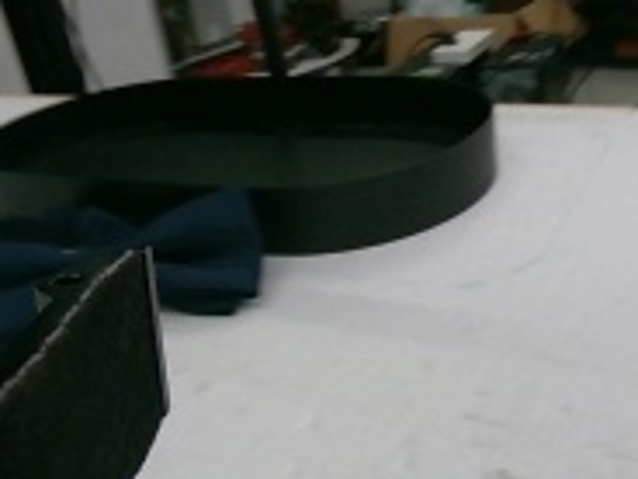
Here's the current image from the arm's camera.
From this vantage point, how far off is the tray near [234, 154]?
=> 441 mm
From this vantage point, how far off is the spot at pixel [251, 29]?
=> 3013 mm
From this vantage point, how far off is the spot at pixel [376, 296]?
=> 269 mm
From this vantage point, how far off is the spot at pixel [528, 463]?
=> 181 mm
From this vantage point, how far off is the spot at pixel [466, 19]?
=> 2612 mm
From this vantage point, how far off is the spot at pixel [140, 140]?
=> 496 mm
